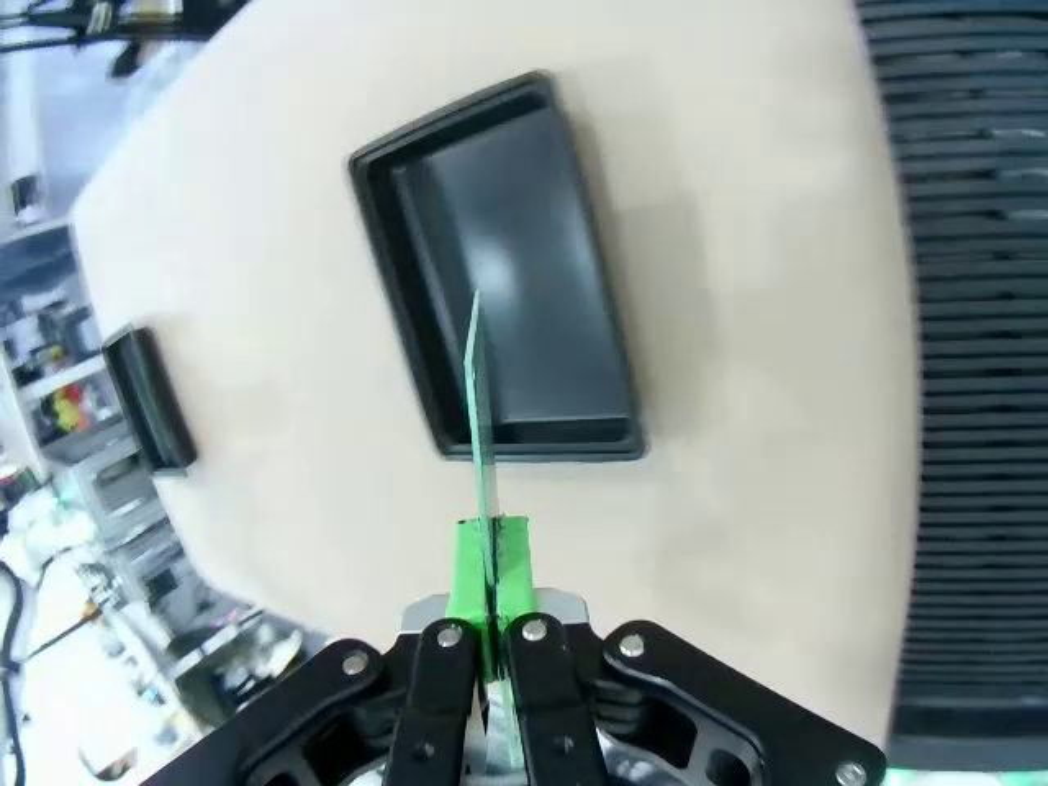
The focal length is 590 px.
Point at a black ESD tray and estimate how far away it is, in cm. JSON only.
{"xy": [470, 195], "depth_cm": 30.9}
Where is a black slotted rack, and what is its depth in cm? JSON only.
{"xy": [958, 64], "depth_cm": 15.4}
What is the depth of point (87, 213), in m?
0.592
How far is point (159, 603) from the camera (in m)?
2.300
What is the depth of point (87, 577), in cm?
206.5
